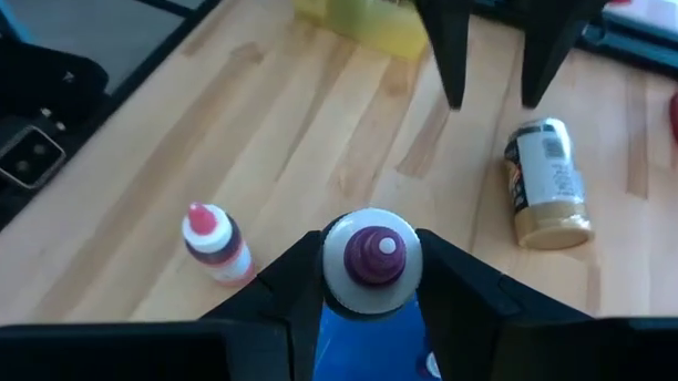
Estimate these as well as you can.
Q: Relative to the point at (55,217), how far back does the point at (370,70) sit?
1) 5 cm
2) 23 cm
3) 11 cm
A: 3) 11 cm
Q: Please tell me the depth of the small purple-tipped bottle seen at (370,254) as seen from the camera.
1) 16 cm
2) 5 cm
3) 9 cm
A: 3) 9 cm
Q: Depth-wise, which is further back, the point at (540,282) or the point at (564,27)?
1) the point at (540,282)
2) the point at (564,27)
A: 1) the point at (540,282)
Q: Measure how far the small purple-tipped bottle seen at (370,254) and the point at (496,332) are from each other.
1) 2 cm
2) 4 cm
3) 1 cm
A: 2) 4 cm
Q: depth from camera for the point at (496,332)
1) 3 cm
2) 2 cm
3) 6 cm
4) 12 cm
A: 3) 6 cm
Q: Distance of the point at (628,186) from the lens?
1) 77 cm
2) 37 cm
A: 2) 37 cm
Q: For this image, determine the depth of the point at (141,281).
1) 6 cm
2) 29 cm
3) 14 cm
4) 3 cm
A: 2) 29 cm
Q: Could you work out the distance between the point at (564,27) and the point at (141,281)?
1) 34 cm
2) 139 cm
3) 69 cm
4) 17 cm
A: 1) 34 cm
